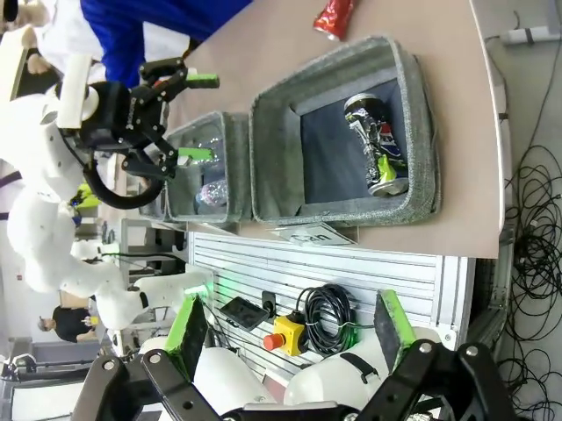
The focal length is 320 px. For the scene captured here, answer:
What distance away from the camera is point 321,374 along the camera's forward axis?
0.403 meters

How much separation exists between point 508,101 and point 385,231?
113.0 cm

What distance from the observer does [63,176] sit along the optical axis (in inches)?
11.96

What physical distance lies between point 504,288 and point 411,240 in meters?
0.978

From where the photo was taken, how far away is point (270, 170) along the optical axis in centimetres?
55.0

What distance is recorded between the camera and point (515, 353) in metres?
0.961

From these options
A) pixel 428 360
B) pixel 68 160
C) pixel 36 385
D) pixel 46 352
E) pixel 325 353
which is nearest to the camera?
pixel 428 360

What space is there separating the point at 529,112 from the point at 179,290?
153.2cm

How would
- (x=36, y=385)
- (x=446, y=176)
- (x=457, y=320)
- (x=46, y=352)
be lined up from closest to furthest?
(x=446, y=176) → (x=457, y=320) → (x=36, y=385) → (x=46, y=352)

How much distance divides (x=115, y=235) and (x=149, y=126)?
7.724 ft

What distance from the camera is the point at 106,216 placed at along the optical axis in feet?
8.875

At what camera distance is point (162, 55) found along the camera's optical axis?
119.3 cm

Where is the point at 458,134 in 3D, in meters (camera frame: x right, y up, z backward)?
(0.216, 0.101, -0.338)

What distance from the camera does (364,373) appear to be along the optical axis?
0.406 meters

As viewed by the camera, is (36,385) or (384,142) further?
(36,385)

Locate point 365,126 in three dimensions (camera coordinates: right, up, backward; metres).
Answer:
(0.108, 0.116, -0.389)

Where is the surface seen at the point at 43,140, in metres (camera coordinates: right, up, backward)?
(-0.253, 0.081, -0.265)

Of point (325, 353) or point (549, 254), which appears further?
point (549, 254)

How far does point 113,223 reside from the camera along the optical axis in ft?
7.978

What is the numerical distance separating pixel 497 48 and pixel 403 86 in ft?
4.088

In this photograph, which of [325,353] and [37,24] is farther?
[37,24]

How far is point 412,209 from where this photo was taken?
0.322 meters

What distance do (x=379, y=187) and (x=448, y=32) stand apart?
240 millimetres
